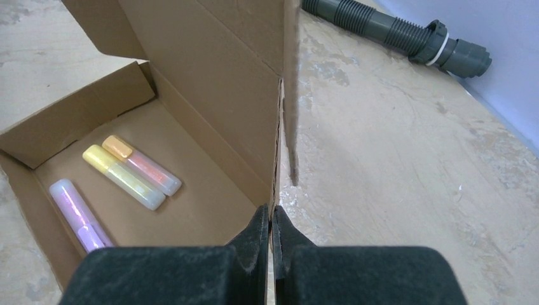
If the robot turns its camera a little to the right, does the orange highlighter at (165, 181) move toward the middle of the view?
no

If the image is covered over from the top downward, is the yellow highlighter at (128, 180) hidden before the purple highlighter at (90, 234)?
yes

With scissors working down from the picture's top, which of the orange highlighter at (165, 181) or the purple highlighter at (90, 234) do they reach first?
the orange highlighter

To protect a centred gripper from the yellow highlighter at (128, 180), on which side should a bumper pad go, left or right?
left

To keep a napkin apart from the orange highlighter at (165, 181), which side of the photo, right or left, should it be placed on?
right

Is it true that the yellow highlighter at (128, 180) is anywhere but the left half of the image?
no

